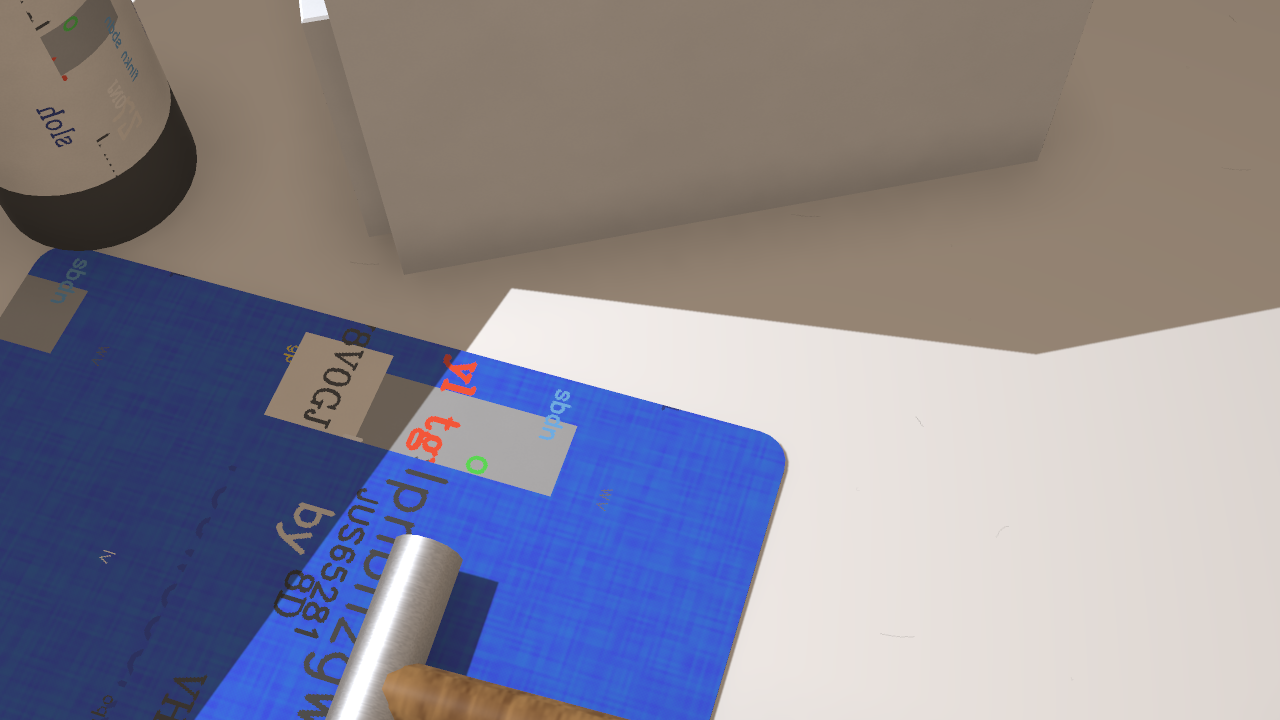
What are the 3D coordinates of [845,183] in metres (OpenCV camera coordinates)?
(0.090, -0.078, 0.631)

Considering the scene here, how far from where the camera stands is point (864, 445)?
1.890 ft

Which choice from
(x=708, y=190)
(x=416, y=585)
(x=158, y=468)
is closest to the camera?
(x=416, y=585)

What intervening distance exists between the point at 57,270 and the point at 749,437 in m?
0.310

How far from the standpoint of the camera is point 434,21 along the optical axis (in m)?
0.499

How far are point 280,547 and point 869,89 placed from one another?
29.6cm

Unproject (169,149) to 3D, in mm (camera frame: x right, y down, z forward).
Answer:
(-204, -91, 621)

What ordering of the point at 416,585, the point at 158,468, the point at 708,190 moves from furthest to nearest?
1. the point at 708,190
2. the point at 158,468
3. the point at 416,585

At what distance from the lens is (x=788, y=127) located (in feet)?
1.934

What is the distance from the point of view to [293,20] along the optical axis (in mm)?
700

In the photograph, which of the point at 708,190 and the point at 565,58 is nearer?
the point at 565,58

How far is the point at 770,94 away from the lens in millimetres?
569

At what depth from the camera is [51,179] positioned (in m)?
0.587

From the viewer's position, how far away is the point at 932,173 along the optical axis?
639mm

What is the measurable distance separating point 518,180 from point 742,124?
94mm

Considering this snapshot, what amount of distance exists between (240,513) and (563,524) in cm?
12.8

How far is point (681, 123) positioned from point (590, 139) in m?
0.037

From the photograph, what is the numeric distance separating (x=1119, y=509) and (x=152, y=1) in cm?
51.0

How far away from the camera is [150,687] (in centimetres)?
53.0

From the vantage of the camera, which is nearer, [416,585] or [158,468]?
[416,585]

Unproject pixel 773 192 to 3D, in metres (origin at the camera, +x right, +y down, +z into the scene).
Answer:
(0.058, -0.073, 0.626)

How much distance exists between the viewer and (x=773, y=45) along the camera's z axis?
0.545 m
